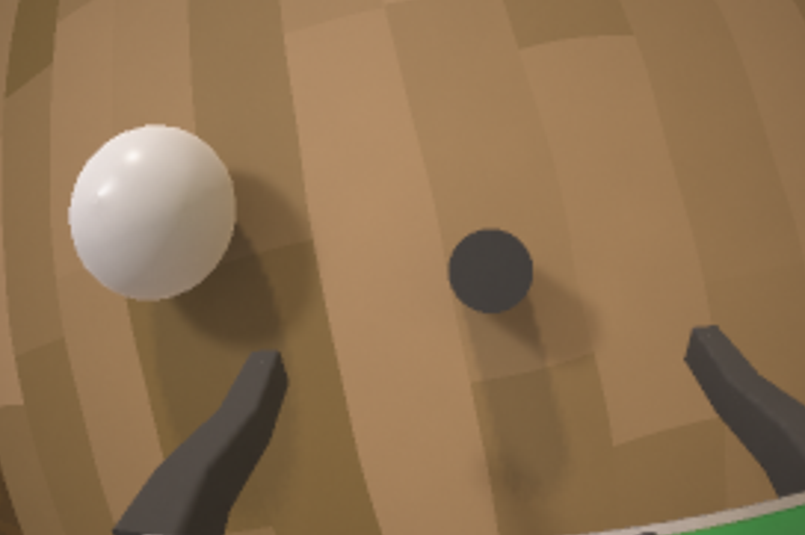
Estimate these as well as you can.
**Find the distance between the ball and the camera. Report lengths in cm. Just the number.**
14.8

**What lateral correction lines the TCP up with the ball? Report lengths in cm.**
left: 11.2

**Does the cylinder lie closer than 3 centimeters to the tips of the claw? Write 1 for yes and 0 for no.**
0

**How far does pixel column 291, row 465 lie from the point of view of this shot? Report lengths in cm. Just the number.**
21.6

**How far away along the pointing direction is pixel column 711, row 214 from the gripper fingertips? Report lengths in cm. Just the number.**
8.9

